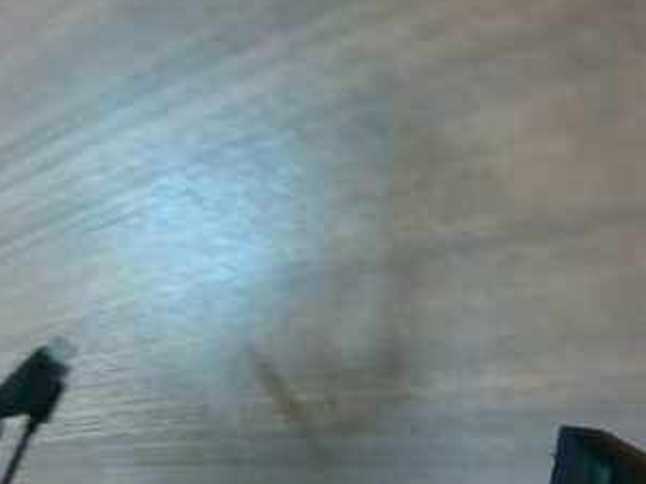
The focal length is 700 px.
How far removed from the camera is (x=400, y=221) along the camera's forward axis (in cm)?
25.7

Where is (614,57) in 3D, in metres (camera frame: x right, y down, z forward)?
(0.087, -0.056, 0.220)

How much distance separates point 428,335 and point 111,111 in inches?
7.36

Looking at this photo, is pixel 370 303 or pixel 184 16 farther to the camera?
pixel 184 16

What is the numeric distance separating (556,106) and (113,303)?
0.705 feet

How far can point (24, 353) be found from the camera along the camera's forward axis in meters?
0.369

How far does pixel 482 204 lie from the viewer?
242mm

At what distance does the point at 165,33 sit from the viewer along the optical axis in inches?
12.26

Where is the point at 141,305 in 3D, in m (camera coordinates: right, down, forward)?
(-0.085, 0.030, 0.322)

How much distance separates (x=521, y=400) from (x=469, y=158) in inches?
3.16

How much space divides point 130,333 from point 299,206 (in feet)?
0.364

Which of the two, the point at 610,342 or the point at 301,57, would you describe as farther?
the point at 301,57

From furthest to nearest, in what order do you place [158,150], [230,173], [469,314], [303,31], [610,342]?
[158,150] → [230,173] → [303,31] → [469,314] → [610,342]

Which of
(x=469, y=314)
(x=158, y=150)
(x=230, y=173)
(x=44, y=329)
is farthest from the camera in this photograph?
(x=44, y=329)

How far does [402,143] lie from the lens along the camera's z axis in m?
0.255

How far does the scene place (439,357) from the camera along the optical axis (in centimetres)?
25.0

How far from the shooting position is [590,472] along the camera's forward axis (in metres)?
0.096

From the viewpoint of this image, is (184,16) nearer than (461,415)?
No

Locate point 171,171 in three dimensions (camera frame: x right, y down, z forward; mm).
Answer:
(-69, -32, 311)

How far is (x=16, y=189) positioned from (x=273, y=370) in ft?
0.625

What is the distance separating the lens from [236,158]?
0.293 m

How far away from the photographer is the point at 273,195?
0.283 meters

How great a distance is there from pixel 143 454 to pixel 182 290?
0.082 meters
